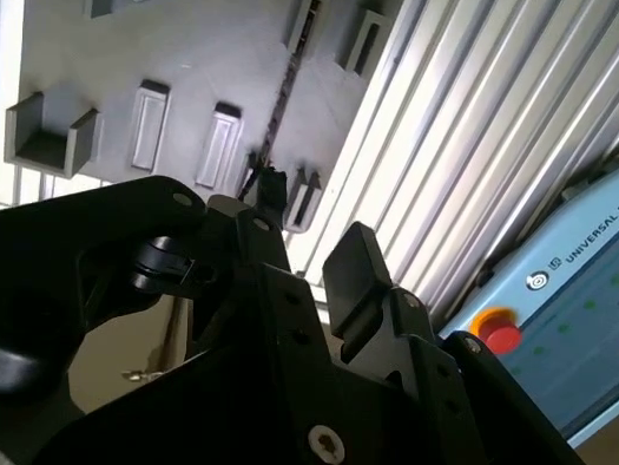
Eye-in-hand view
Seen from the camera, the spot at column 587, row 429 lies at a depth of 0.458 meters.
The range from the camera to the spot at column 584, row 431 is 0.459 meters.
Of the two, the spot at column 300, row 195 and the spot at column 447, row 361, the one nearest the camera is the spot at column 447, row 361.
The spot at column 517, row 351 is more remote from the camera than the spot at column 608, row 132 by 0.055 meters.
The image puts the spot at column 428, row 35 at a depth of 0.298 meters.
